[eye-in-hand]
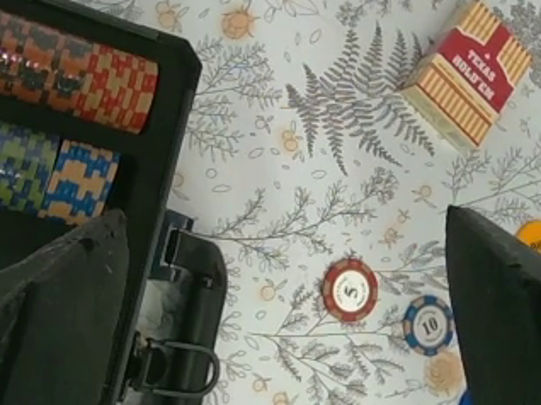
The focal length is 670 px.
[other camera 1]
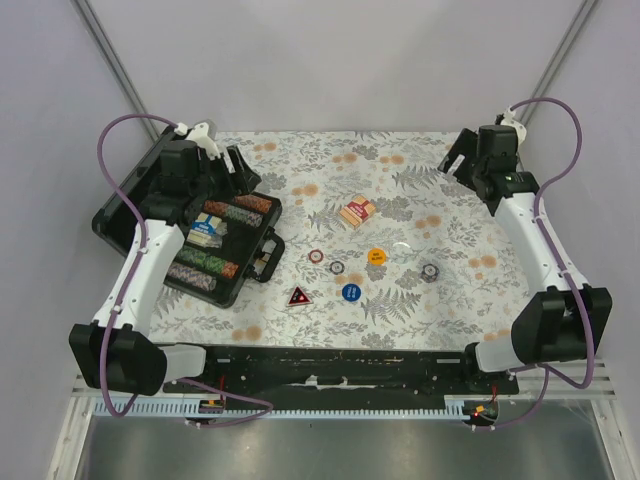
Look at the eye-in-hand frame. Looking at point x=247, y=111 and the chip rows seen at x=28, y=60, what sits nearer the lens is the chip rows seen at x=28, y=60.
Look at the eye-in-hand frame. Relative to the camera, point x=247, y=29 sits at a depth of 42.0 centimetres.
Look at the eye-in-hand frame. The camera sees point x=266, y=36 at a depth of 42.4 centimetres.
